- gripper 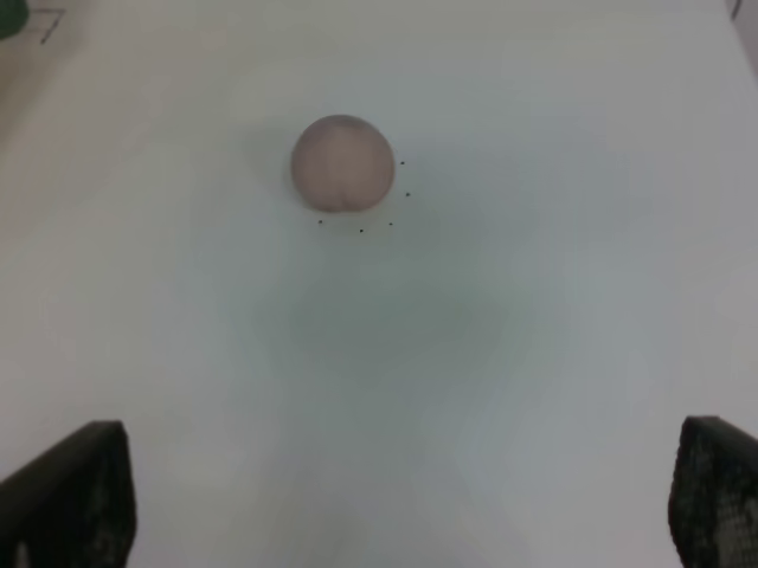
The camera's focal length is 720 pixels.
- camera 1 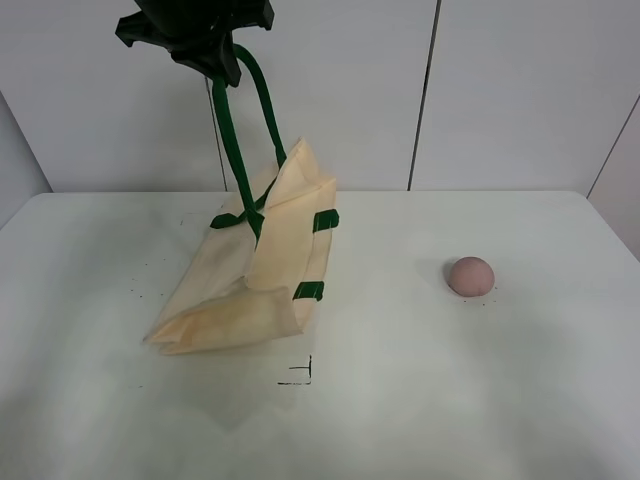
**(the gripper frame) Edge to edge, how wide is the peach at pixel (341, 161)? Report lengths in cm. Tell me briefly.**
Best guess: 6.7 centimetres.

